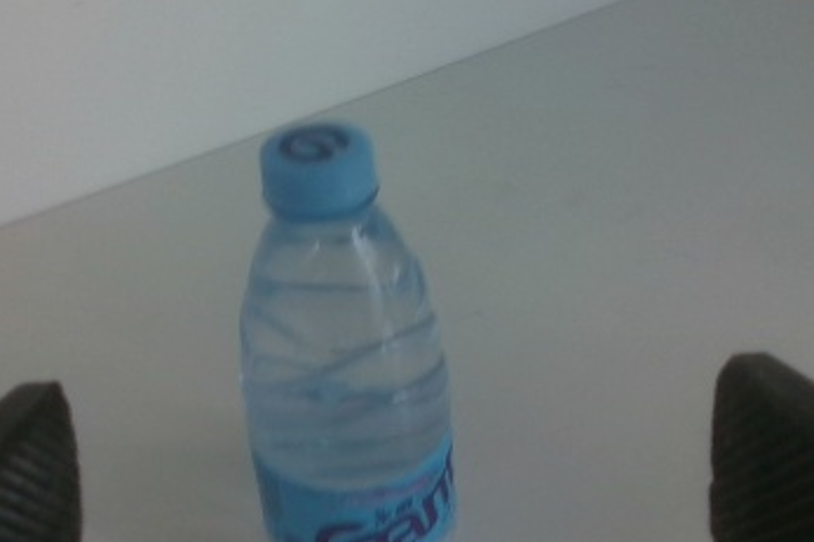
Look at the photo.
In which direction and by how much should the end effector translate sideways to align with the bottle near (348, 371) (millimetres)? Roughly is fine. Format: JSON Count right as positive.
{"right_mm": -9}
how far forward must the claw go to be level with the bottle near (348, 371)
Give it in millimetres. Roughly is fine. Format: JSON
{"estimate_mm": 151}
